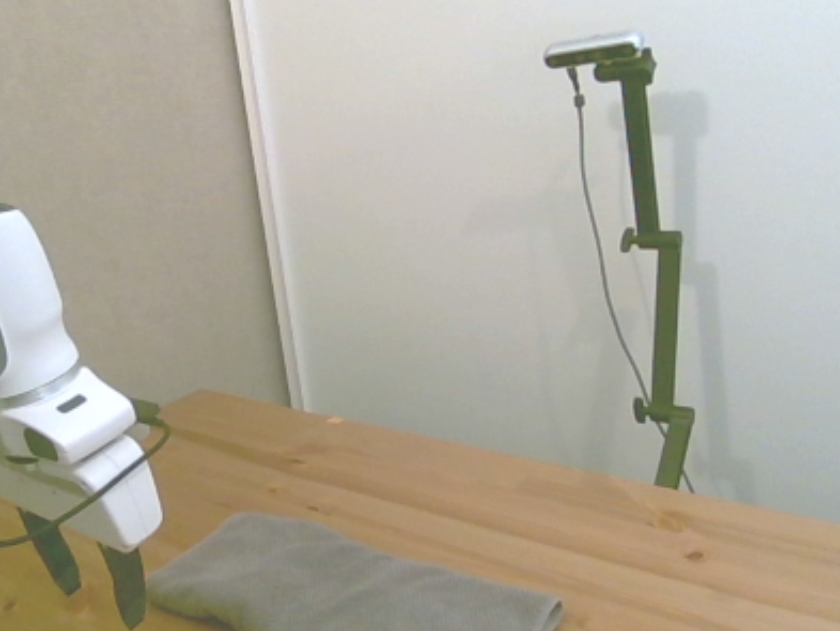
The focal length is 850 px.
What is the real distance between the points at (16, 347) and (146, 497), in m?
0.141
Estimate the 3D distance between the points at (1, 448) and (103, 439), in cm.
8.4
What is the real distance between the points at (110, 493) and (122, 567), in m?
0.095
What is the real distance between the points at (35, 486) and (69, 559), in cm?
10.4
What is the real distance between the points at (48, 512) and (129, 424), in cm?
12.1
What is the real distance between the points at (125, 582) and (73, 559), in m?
0.098
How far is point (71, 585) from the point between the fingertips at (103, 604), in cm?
4.0
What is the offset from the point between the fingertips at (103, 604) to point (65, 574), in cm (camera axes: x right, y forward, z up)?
-3.7, 1.5, 2.0
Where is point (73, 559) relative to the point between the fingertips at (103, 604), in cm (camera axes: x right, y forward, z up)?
-3.1, 2.1, 3.1
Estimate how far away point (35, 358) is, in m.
0.601
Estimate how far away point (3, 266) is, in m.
0.575
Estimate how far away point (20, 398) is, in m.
0.599
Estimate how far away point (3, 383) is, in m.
0.592
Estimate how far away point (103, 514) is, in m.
0.607
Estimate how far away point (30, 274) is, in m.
0.591
